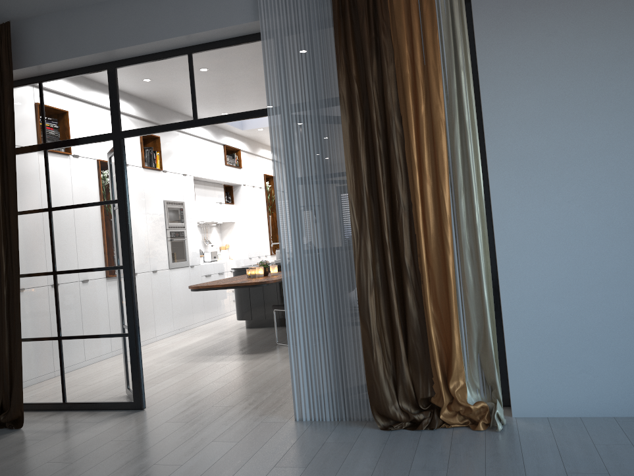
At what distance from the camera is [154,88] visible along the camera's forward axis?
4.44m

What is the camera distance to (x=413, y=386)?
357 cm

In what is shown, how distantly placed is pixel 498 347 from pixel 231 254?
8192 millimetres

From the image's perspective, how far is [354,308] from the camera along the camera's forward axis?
12.3ft

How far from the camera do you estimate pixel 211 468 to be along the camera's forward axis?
10.4 ft

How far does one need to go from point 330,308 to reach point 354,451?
0.94 metres

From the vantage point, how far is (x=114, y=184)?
4.55 m

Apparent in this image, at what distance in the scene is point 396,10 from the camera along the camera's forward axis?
361cm

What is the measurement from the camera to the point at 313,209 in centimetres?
382

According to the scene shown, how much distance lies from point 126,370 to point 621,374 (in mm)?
3445

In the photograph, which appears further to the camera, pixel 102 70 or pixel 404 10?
pixel 102 70

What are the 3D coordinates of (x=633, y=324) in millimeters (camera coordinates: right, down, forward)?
(1821, 497, 3368)

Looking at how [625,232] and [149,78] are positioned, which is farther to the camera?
[149,78]

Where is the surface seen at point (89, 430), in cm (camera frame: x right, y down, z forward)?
(-158, 133, 408)

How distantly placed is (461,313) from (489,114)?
1.23 metres

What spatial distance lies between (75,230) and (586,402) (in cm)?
384

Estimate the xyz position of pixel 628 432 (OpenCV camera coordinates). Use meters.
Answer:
(1.67, 1.04, 3.15)

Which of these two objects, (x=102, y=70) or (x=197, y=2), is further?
(x=102, y=70)

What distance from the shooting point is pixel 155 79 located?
4.43 metres

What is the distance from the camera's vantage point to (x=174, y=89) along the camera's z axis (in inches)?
173

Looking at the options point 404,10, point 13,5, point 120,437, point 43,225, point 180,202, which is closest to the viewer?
point 404,10

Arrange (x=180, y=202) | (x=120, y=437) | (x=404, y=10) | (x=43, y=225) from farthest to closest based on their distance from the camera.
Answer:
(x=180, y=202) → (x=43, y=225) → (x=120, y=437) → (x=404, y=10)

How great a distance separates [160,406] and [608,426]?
3122 mm
